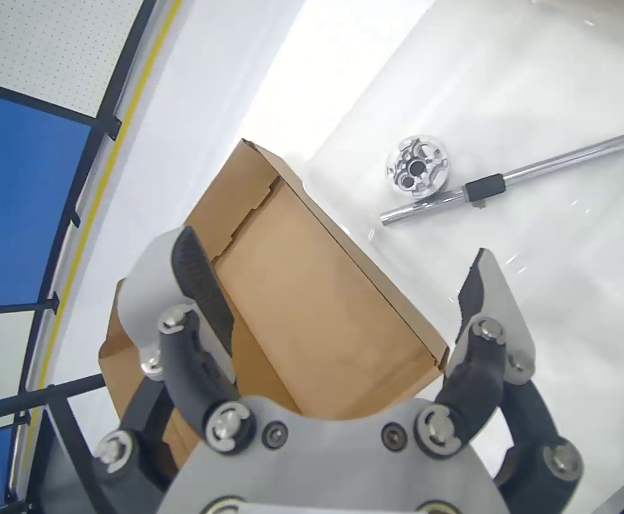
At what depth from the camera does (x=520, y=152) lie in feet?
0.817

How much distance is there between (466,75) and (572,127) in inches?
4.31

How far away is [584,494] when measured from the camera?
8.92 inches

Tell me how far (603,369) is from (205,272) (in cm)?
32.0

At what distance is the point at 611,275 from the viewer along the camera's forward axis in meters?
0.219

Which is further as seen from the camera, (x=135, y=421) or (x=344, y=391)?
(x=344, y=391)

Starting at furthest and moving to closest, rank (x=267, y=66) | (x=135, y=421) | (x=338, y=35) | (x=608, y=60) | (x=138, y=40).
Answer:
(x=138, y=40), (x=267, y=66), (x=338, y=35), (x=608, y=60), (x=135, y=421)

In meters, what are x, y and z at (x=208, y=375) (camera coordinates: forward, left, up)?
(0.078, 0.028, -0.032)

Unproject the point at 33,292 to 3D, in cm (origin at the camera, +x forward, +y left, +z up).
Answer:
(195.6, 196.5, -25.5)

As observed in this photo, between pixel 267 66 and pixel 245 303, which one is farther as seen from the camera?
pixel 267 66

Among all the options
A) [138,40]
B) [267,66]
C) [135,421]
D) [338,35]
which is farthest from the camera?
[138,40]

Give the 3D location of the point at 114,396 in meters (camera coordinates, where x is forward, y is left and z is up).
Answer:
(0.451, 0.310, -0.219)

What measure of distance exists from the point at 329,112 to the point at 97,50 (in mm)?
1947

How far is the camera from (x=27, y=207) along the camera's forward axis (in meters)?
1.649

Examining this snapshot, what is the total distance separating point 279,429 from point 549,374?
287mm

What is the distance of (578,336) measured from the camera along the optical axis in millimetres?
232

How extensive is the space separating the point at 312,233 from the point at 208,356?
28.3 cm

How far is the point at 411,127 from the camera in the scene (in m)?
0.298

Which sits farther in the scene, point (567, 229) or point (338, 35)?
point (338, 35)

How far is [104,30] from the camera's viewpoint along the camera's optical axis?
144.3 cm

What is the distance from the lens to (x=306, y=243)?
36.6 cm

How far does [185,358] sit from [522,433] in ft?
0.303

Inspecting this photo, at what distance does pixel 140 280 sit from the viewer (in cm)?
9.5
